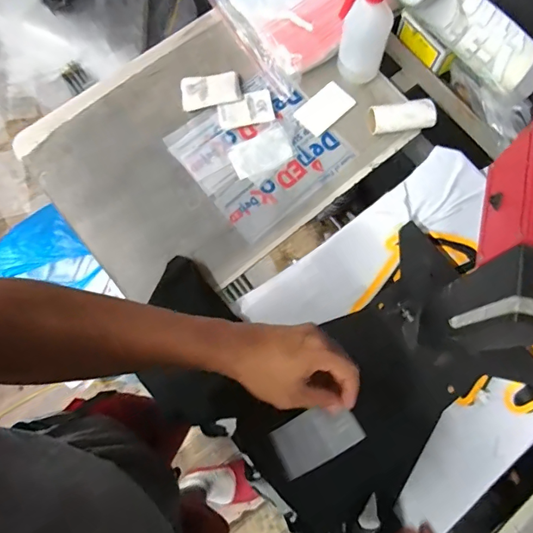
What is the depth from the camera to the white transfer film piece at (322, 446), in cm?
43.5
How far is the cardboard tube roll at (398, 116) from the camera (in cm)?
69.3
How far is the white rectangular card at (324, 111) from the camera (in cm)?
71.1
